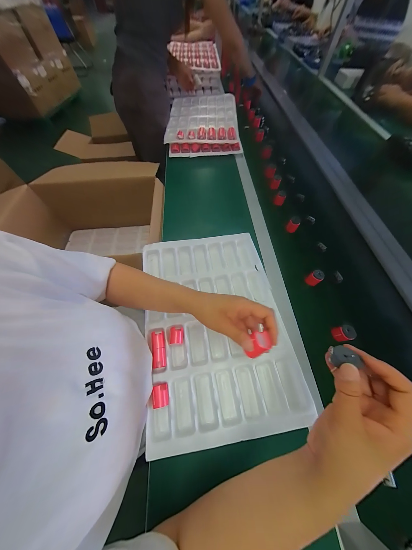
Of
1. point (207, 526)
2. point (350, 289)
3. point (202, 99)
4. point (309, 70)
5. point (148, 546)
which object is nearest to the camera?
point (148, 546)

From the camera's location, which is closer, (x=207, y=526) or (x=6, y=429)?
(x=6, y=429)

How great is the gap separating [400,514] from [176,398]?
0.42 m

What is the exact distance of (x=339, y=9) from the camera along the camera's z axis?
1079 millimetres

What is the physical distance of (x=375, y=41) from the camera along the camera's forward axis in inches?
41.09

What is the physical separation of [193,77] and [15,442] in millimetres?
1270

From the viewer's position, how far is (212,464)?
0.950ft

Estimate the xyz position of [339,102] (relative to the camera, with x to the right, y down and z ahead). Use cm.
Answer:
(94.5, -121.9, 123.9)

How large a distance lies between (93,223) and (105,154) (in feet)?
3.40

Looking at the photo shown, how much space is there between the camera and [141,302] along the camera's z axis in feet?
1.11

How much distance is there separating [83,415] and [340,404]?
0.887ft

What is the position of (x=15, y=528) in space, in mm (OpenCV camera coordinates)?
(-137, 182, 126)

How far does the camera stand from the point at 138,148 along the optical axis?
965 millimetres

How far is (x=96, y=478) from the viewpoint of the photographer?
173mm

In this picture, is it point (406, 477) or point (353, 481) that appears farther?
point (406, 477)

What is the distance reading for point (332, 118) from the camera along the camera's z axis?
4.510 feet

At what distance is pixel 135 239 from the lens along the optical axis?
0.79 meters

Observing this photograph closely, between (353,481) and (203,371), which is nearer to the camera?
(353,481)

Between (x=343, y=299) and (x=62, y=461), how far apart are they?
2.330 ft

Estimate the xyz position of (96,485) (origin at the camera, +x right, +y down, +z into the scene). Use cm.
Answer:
(-10.8, 20.9, 17.4)

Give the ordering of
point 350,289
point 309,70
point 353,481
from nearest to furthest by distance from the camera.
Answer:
1. point 353,481
2. point 350,289
3. point 309,70

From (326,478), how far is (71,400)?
269mm

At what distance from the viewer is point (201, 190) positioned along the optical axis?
0.82 metres
